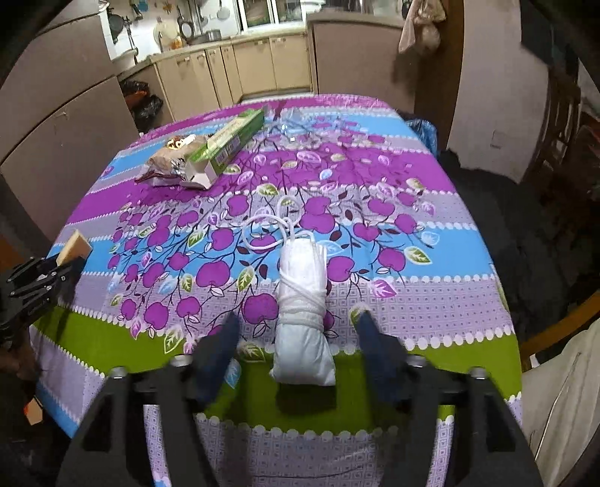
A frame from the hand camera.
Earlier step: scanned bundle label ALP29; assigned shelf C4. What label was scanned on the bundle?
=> Label ALP29
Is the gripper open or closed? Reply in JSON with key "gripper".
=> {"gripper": "open"}
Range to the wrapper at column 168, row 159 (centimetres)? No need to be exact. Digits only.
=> 21
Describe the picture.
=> A black gripper reaches toward a white cloth bundle tied with cord on a table with a colorful striped, leaf-patterned tablecloth, with a green box, a plastic packet and kitchen cabinets behind it.
